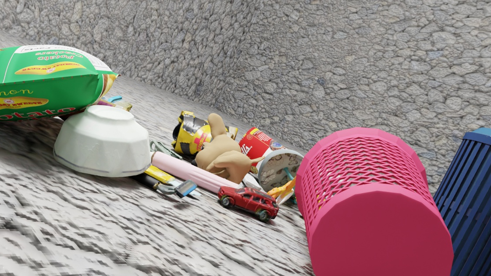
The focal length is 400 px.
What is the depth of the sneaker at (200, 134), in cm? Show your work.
Edge pixels: (178, 120), (234, 139)
Actual size across the view ≈ 12.8 cm
Apparent size = sqrt((234 - 178)^2 + (139 - 120)^2) = 59 px
Distance from the camera = focal length * actual size / apparent size = 400 * 12.8 / 59 = 86.8 cm
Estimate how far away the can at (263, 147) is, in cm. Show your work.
Edge pixels: (251, 171), (281, 144)
Actual size across the view ≈ 8.7 cm
Apparent size = sqrt((281 - 251)^2 + (171 - 144)^2) = 40 px
Distance from the camera = focal length * actual size / apparent size = 400 * 8.7 / 40 = 87.0 cm
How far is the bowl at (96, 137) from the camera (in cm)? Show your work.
Edge pixels: (53, 147), (150, 147)
Actual size across the view ≈ 11.7 cm
Apparent size = 150 - 53 = 97 px
Distance from the camera = focal length * actual size / apparent size = 400 * 11.7 / 97 = 48.2 cm
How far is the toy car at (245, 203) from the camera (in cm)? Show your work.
Edge pixels: (218, 190), (277, 212)
Actual size across the view ≈ 9.1 cm
Apparent size = sqrt((277 - 218)^2 + (212 - 190)^2) = 63 px
Distance from the camera = focal length * actual size / apparent size = 400 * 9.1 / 63 = 57.8 cm
